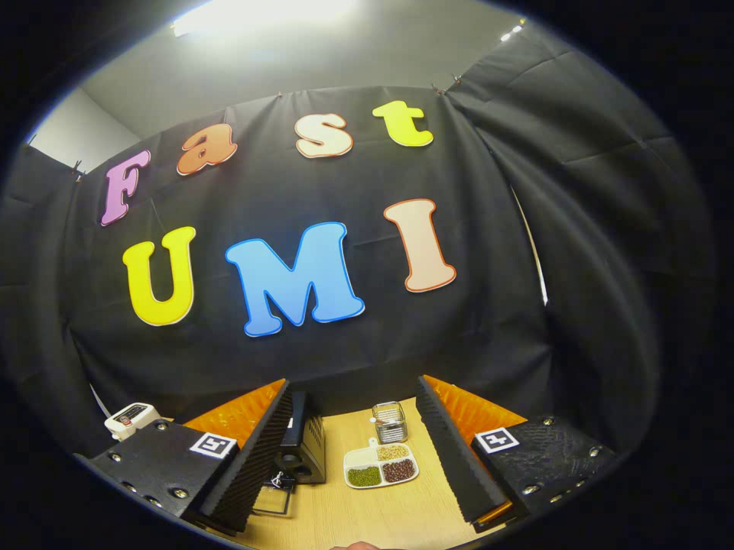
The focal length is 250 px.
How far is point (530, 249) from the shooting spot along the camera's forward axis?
784 millimetres

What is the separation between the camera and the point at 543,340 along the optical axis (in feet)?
2.447

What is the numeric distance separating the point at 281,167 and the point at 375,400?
0.868 metres

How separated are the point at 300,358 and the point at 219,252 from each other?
1.341 feet

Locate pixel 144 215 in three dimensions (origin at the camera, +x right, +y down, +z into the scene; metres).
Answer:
(-0.739, -0.237, 0.547)

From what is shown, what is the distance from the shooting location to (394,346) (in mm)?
680

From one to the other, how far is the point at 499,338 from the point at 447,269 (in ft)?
1.108

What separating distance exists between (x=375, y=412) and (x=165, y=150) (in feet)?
4.025

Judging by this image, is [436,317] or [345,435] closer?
[345,435]

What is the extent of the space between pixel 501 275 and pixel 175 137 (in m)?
1.367

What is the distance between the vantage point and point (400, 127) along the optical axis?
0.787 meters

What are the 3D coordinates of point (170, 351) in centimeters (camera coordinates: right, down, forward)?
(-59.1, 26.3, 53.1)

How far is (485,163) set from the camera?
31.10 inches

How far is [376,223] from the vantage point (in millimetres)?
708

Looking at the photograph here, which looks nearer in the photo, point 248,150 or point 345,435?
point 345,435

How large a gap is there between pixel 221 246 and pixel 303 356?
1.385 feet

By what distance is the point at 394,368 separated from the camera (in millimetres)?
674

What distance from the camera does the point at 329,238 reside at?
2.200 feet

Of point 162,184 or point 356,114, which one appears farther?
point 356,114

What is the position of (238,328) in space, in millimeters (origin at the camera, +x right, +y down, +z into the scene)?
(-350, 168, 594)

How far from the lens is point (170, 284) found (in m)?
0.554
